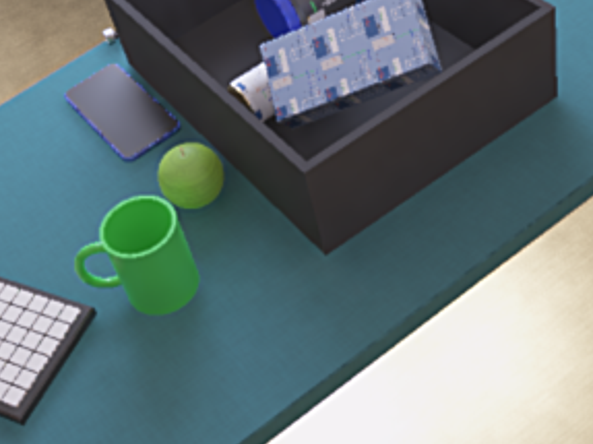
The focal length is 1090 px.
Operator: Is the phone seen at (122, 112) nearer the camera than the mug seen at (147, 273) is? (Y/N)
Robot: N
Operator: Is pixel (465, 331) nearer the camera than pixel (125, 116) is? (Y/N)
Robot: N
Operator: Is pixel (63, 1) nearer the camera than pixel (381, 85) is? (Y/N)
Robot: N
